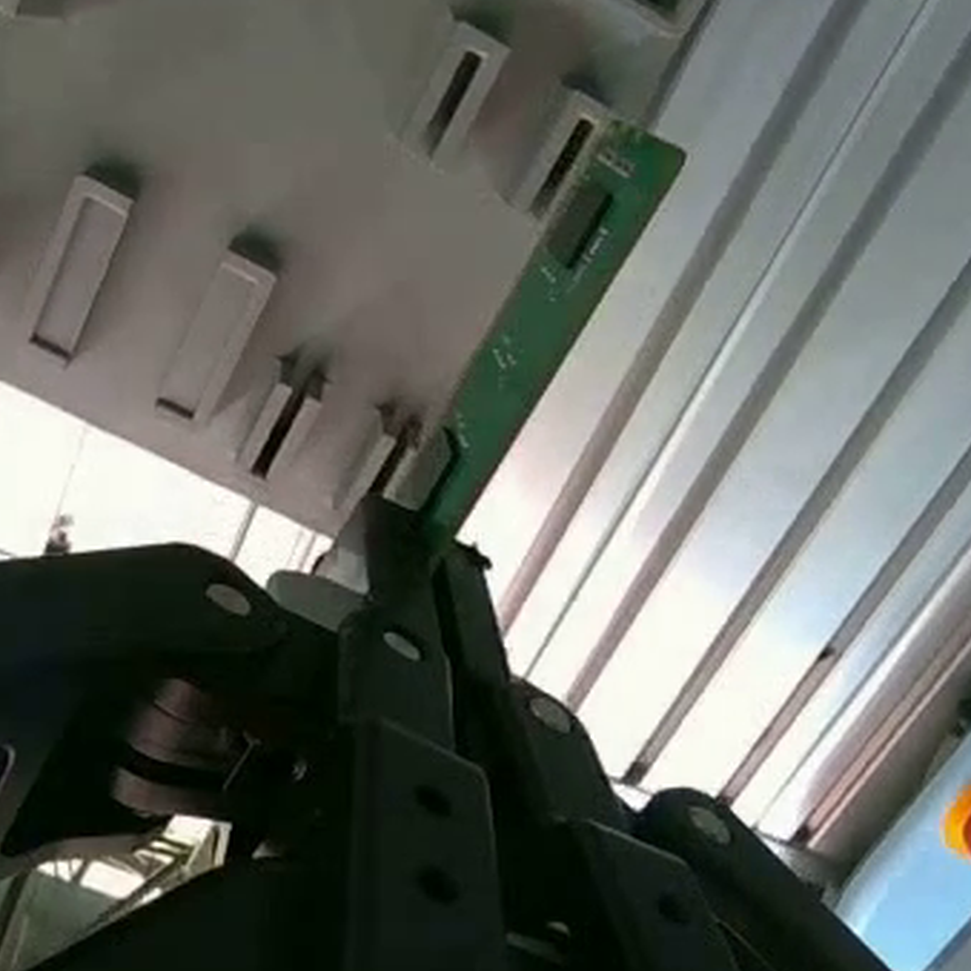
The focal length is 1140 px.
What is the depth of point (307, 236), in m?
0.344
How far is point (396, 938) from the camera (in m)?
0.078
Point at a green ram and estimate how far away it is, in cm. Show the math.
Position in the image: (565, 282)
Opposite edges: (424, 507), (652, 137)
Apparent size = sqrt((652 - 424)**2 + (507 - 137)**2) = 435 px
True size ~ 5.9 cm
Distance = focal length * true size / apparent size = 1140 * 5.9 / 435 = 15.5 cm
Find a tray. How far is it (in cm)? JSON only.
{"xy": [256, 133], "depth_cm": 33.0}
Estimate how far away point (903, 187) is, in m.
0.341
